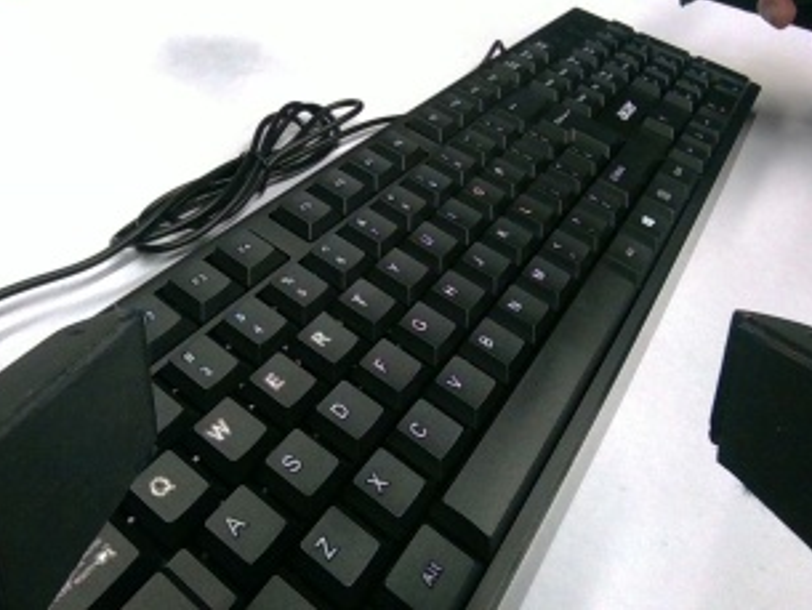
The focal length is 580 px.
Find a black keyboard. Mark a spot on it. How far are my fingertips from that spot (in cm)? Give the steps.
Where the fingertips would meet: pixel (429, 328), depth ≈ 11.4 cm
Black keyboard: pixel (395, 328), depth ≈ 17.5 cm
Forward = object depth − fingertip depth = 17.5 − 11.4 = 6.1 cm
Right of the fingertips ≈ -0.5 cm
Down from the fingertips ≈ 0.4 cm
Straight-line distance = √(forward² + right² + down²) = √(6.1² + (-0.5)² + 0.4²) = 6.1 cm
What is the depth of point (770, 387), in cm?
7.2
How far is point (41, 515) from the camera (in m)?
0.065
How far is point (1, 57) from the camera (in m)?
0.284
